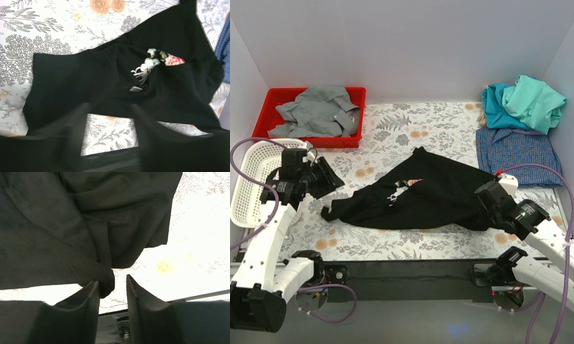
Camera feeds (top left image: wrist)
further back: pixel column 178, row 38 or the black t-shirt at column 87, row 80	pixel column 178, row 38
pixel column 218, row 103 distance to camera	673 millimeters
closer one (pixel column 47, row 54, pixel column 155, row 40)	pixel column 47, row 54
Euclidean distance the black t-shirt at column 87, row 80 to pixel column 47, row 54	85 millimeters
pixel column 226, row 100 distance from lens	725 millimeters
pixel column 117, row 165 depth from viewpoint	423 millimeters
